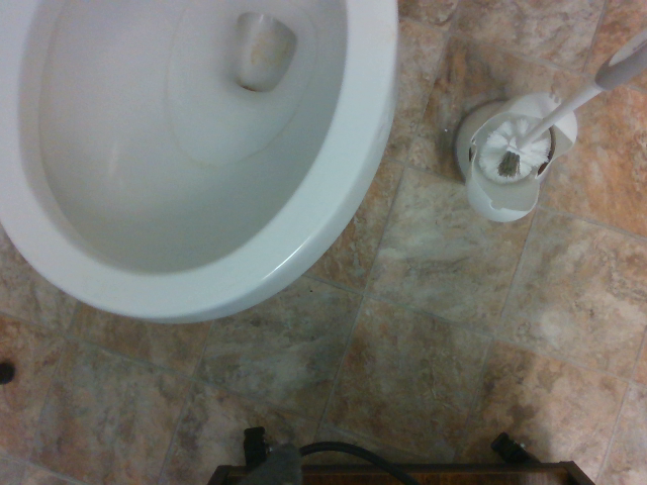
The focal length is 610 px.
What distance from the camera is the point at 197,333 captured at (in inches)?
35.62

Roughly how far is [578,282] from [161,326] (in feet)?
1.993

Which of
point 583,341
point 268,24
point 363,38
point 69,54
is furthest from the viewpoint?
point 583,341

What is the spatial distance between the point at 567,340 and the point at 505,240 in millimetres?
165

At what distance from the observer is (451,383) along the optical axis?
34.97 inches

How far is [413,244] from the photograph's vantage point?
0.891 m

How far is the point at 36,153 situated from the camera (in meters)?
0.566

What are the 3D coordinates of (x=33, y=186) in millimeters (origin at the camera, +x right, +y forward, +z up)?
(-260, 553, 45)

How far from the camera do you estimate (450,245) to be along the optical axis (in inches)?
35.03

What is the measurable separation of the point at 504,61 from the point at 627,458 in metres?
0.594

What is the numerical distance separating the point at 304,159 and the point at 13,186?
0.259 meters

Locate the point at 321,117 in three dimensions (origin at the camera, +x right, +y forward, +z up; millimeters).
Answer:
(-3, 569, 111)

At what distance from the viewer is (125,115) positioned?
661 millimetres

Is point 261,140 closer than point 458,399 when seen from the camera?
Yes

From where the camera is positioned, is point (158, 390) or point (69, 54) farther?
point (158, 390)

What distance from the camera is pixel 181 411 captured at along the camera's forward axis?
0.907 metres

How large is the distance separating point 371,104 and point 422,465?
0.525m

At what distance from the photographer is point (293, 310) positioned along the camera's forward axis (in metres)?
0.898

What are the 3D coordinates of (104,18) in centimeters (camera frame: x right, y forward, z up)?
(-22.3, 62.5, 22.0)

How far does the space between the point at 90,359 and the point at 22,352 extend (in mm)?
102

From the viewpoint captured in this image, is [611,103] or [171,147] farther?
[611,103]

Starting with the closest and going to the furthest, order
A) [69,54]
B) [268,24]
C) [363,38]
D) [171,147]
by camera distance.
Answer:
[363,38] → [69,54] → [171,147] → [268,24]

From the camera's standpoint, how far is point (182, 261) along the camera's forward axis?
557mm
